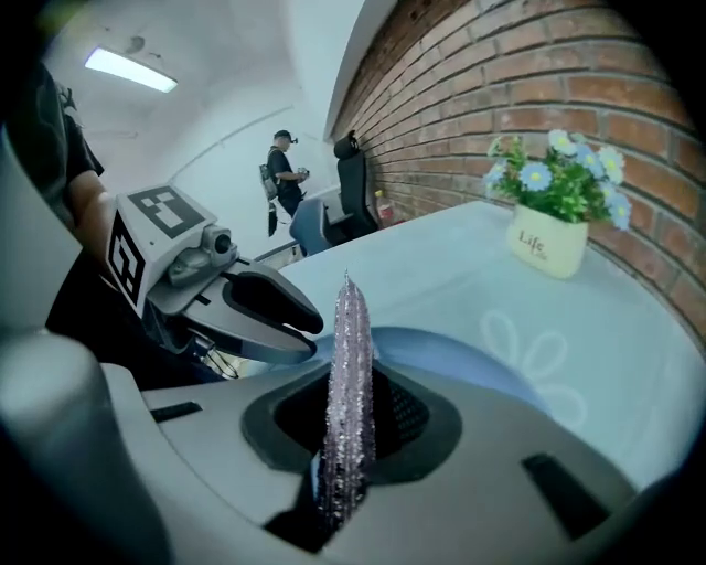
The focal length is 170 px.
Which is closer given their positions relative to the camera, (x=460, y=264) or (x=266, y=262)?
(x=460, y=264)

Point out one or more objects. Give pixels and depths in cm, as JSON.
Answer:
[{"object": "scrubber", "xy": [351, 330], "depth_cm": 8.7}]

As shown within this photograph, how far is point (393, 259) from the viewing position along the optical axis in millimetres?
283

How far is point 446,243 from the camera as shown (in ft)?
0.90

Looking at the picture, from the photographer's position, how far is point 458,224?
31.5 centimetres

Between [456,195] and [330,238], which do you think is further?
[330,238]

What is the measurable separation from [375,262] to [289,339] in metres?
0.21

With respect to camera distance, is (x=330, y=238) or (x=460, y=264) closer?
(x=460, y=264)

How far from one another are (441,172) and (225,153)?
10.153 ft

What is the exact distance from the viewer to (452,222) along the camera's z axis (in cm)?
32.8

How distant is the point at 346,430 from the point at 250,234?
10.812ft

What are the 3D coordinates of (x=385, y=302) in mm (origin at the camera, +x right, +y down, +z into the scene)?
(39, 30, 211)

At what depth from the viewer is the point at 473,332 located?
0.14m

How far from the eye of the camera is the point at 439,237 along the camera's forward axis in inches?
11.62

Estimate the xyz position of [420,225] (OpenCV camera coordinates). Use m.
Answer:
(0.149, -0.122, 0.357)

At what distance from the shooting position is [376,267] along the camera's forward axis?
0.912 ft

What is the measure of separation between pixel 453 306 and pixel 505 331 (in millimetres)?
61

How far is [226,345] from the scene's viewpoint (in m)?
0.10
